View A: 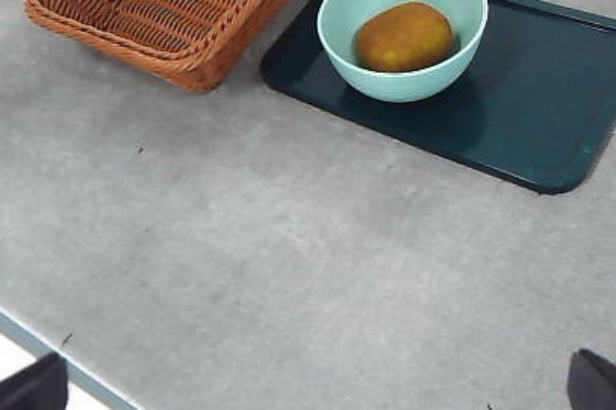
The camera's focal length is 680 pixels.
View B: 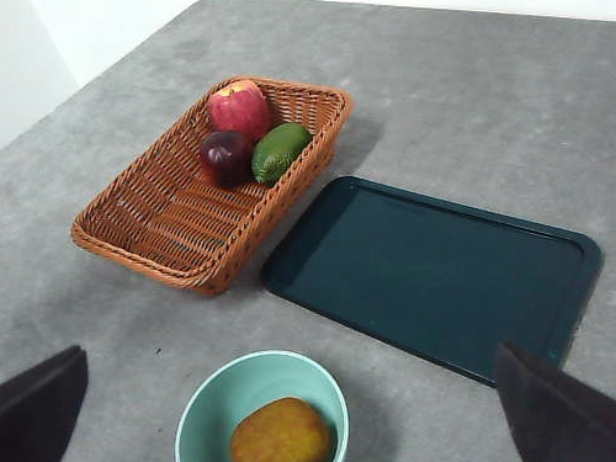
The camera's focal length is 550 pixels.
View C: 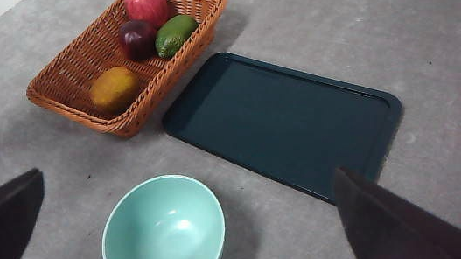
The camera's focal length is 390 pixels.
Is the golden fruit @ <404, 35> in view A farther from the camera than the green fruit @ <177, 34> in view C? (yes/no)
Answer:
no
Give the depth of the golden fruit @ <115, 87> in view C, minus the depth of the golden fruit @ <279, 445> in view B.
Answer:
165 mm
